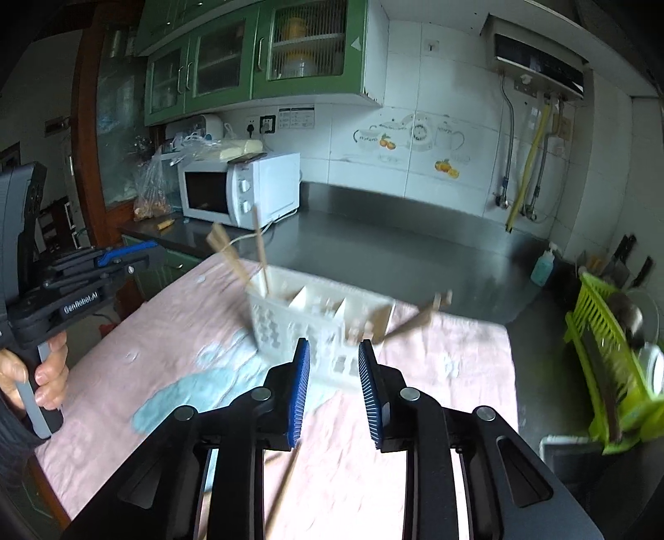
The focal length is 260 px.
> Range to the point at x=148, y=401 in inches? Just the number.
11.8
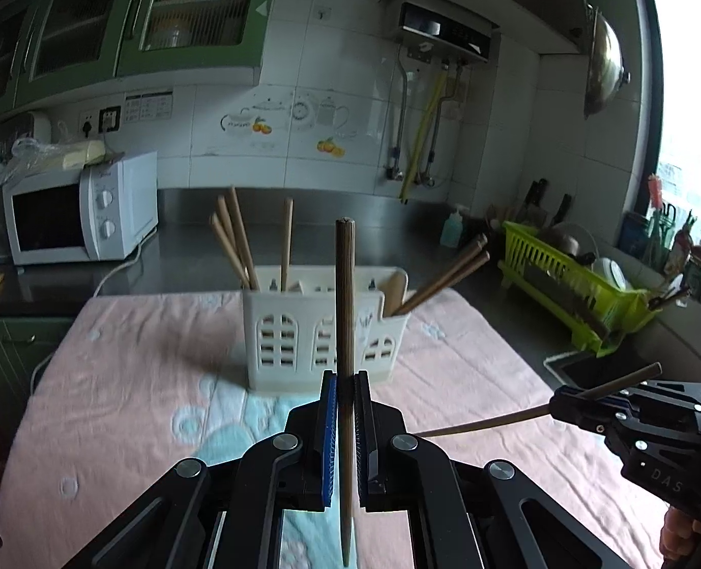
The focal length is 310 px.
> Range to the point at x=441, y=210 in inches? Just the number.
48.4
